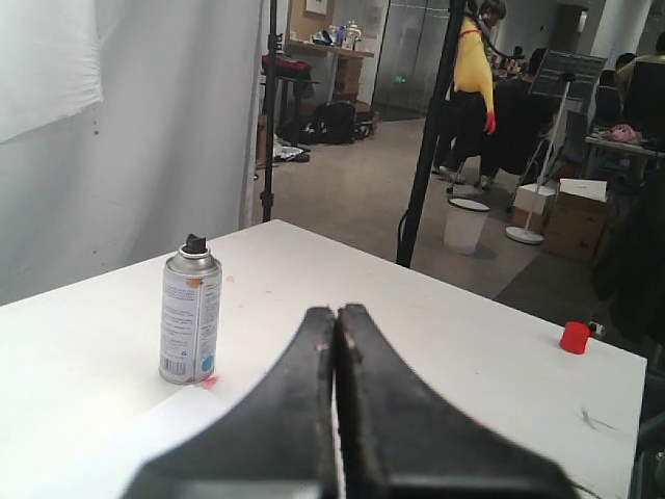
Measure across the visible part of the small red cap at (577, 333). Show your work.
Physical size ≈ 4.6 cm
Edges: (570, 352), (581, 323)
Size in pixels = sqrt((581 - 570)^2 + (352 - 323)^2) = 31 px
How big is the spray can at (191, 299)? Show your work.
Physical size ≈ 16.3 cm
Edges: (186, 383), (195, 236)
Size in pixels = sqrt((195 - 186)^2 + (383 - 236)^2) = 147 px
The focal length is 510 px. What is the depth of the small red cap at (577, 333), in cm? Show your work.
Distance = focal length * physical size / size in pixels = 510 * 4.6 / 31 = 75.7 cm
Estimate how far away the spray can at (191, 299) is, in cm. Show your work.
Distance = focal length * physical size / size in pixels = 510 * 16.3 / 147 = 56.6 cm
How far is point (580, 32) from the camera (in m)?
4.854
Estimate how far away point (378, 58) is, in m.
5.510
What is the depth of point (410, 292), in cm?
87.3
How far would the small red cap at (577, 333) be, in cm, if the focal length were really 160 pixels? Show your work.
Distance = focal length * physical size / size in pixels = 160 * 4.6 / 31 = 23.7 cm
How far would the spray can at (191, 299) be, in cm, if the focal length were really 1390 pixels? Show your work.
Distance = focal length * physical size / size in pixels = 1390 * 16.3 / 147 = 154.1 cm
